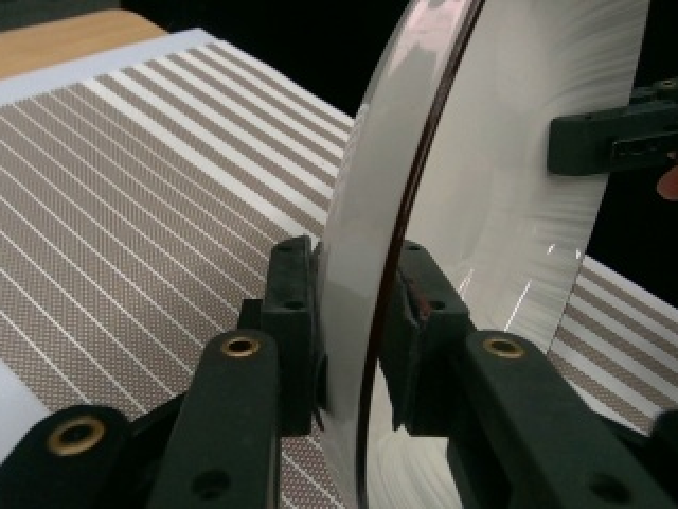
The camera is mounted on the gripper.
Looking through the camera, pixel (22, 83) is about 296 mm away.
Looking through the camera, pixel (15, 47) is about 351 mm away.
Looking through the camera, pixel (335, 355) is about 76 mm away.
